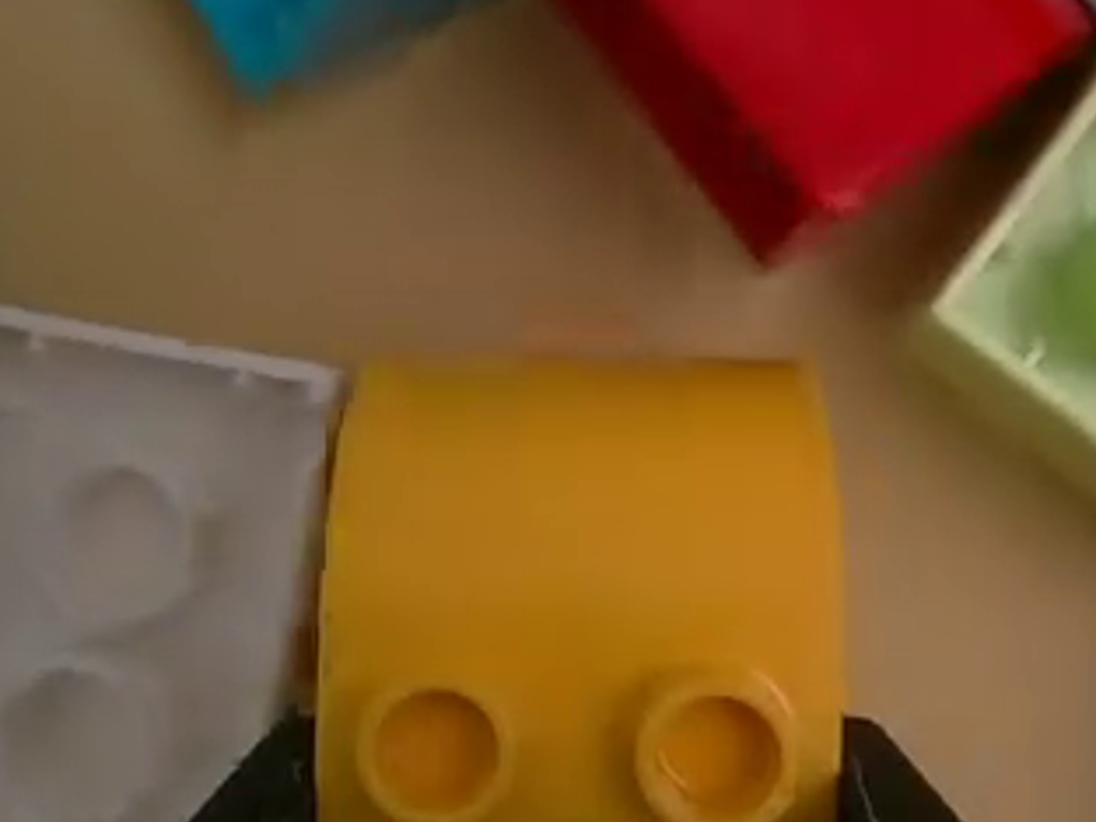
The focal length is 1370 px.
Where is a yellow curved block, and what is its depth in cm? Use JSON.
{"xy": [579, 603], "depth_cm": 8.3}
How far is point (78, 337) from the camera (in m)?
0.11
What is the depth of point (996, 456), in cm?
11.6
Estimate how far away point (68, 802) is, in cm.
10.4
